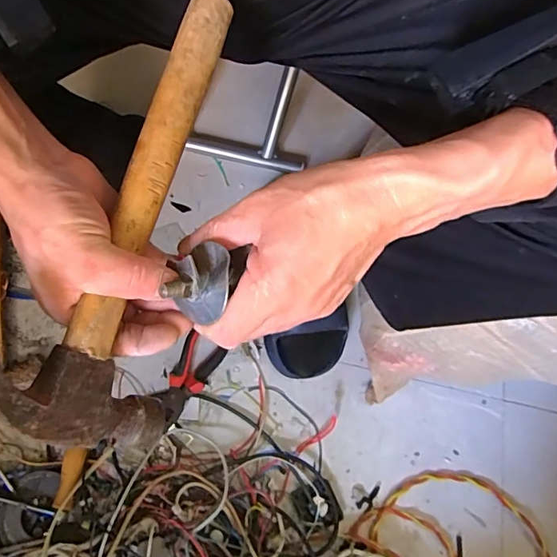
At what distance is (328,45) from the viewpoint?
403 mm

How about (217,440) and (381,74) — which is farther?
(217,440)

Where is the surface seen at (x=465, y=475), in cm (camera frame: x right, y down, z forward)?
(22.8, 25.4, 69.7)

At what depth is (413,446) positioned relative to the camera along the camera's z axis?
69.2 centimetres

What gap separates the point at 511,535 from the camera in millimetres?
694

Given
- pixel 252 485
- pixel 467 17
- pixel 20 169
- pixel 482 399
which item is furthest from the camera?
pixel 482 399

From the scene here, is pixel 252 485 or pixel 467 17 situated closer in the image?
pixel 467 17

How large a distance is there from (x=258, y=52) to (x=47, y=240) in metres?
0.259

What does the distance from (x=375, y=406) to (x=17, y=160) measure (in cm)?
58.0

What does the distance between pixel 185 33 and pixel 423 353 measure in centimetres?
45.1

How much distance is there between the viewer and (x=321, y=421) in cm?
66.8

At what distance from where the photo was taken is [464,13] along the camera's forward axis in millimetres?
368

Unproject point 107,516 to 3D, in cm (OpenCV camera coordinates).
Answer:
(-20.9, 28.5, 54.9)

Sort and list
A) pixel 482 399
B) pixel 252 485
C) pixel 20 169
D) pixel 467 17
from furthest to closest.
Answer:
pixel 482 399, pixel 252 485, pixel 467 17, pixel 20 169

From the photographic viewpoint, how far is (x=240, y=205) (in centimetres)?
28.6

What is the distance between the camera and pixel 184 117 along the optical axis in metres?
0.293

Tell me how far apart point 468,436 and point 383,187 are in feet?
1.800

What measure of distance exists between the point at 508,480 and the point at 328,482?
0.249m

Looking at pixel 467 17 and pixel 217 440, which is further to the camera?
pixel 217 440

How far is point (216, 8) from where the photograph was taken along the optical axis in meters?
0.304

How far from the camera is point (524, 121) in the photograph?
267 mm

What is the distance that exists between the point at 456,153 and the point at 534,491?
614 mm

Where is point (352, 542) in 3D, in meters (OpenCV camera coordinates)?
(0.078, 0.318, 0.621)
